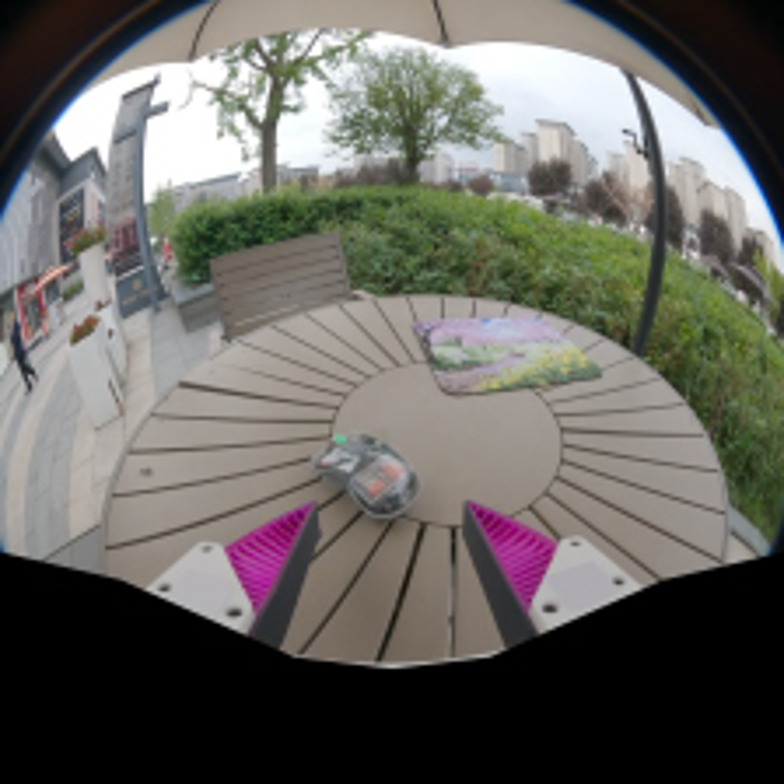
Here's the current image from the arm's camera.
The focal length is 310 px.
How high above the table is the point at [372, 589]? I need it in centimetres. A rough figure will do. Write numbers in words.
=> zero centimetres
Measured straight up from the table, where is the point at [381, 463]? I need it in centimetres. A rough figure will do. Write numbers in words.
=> three centimetres
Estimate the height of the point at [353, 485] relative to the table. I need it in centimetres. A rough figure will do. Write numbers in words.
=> two centimetres
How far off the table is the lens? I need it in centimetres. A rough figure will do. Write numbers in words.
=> twenty-three centimetres
